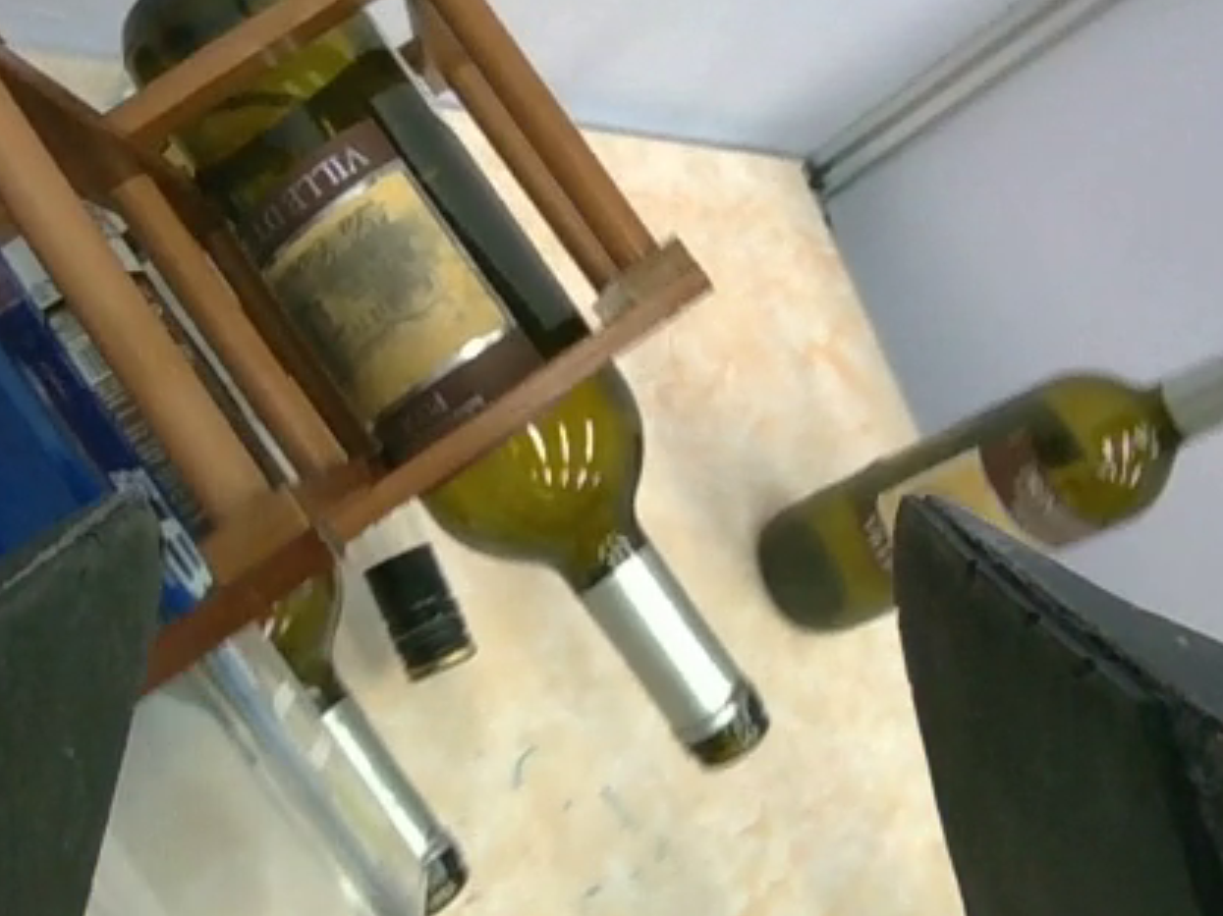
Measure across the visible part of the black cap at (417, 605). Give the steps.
True size ≈ 4.6 cm
Opposite edges: (395, 555), (445, 668)
Size in pixels = sqrt((445 - 395)^2 + (668 - 555)^2) = 124 px
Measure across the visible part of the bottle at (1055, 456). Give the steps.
True size ≈ 6.8 cm
Opposite edges: (1030, 390), (1084, 533)
Size in pixels = sqrt((1084 - 1030)^2 + (533 - 390)^2) = 153 px
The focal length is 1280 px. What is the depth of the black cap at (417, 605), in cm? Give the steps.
Distance = focal length * true size / size in pixels = 1280 * 4.6 / 124 = 47.5 cm
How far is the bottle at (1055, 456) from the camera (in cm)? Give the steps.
Distance = focal length * true size / size in pixels = 1280 * 6.8 / 153 = 56.9 cm
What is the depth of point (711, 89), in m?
0.82
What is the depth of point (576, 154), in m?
0.34
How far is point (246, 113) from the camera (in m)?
0.37
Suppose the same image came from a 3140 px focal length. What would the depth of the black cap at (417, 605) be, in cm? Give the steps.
Distance = focal length * true size / size in pixels = 3140 * 4.6 / 124 = 116.5 cm
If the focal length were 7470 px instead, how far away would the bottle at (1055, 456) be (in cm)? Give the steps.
Distance = focal length * true size / size in pixels = 7470 * 6.8 / 153 = 332.0 cm
